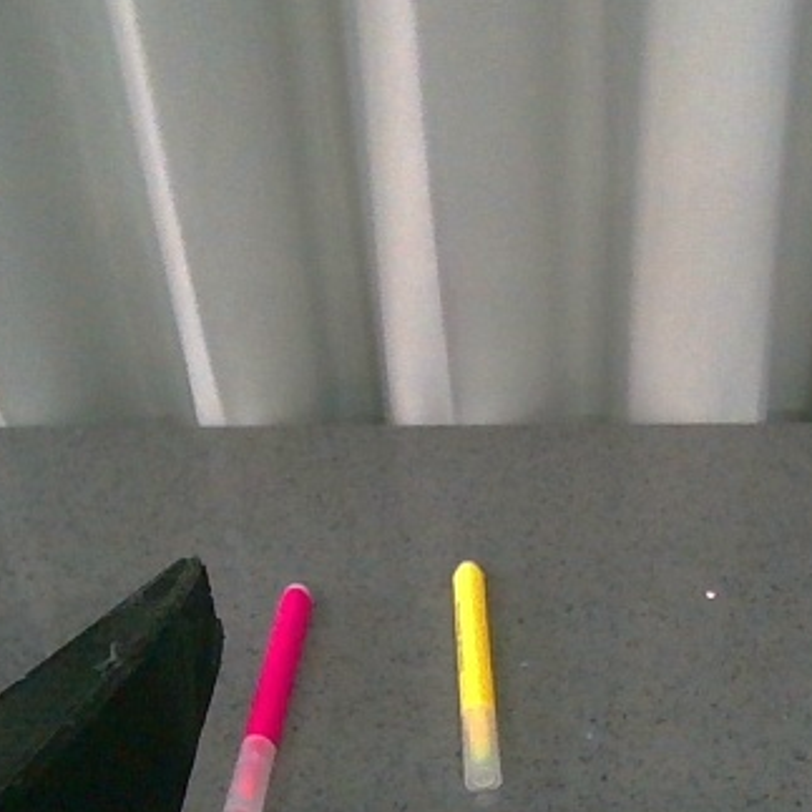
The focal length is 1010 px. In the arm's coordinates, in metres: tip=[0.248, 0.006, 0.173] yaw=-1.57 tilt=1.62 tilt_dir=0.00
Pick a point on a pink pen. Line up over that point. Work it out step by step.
Pink pen: at (272, 700)
Going straight down, the gripper lands: below the picture
Gap right in the picture ≈ -0.130 m
Gap up in the picture ≈ 0.251 m
Picture right, in the arm's axes = (cos(yaw), sin(yaw)) = (cos(-1.57), sin(-1.57)) = (0.001, -1.000)
Picture up, in the arm's axes = (-sin(yaw), cos(yaw)) = (1.000, 0.001)
Move = gap right × picture right + gap up × picture up = -0.130 × (0.001, -1.000) + 0.251 × (1.000, 0.001) = (0.251, 0.130) m
Goal = tip + move = (0.248, 0.006) + (0.251, 0.130) = (0.499, 0.136) m
Length of the move = √(0.251² + 0.130²) = 0.283 m
Lined up before moving (within 0.02 m)? 0.283 ≥ 0.02, so no
